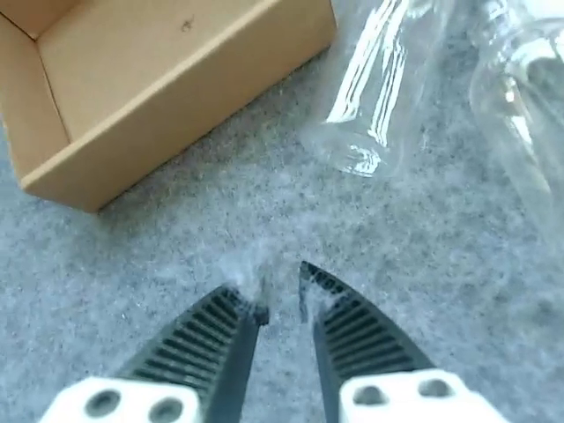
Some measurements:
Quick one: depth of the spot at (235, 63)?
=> 16.3 cm
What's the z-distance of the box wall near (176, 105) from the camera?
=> 16.7 cm
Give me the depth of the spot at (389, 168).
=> 15.8 cm
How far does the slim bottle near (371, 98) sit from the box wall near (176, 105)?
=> 8.2 cm
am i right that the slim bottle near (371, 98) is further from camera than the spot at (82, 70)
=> no
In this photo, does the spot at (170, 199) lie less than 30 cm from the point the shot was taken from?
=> yes
